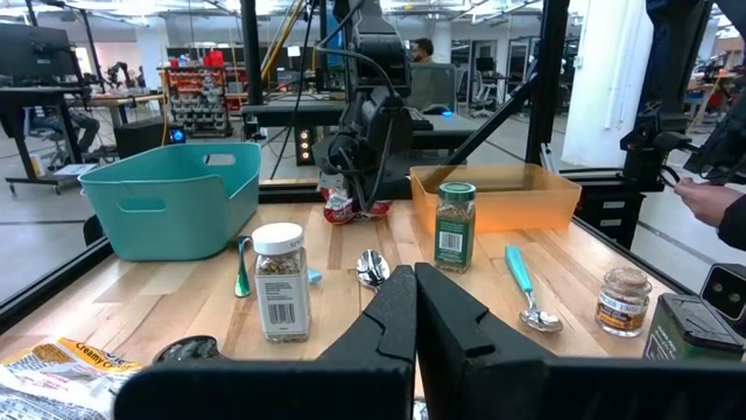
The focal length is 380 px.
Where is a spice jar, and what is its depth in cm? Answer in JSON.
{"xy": [281, 270], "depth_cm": 33.3}
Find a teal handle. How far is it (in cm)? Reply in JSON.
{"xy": [514, 258], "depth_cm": 48.4}
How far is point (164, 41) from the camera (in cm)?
444.1
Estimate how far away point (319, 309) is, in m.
0.412
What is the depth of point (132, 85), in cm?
439.5
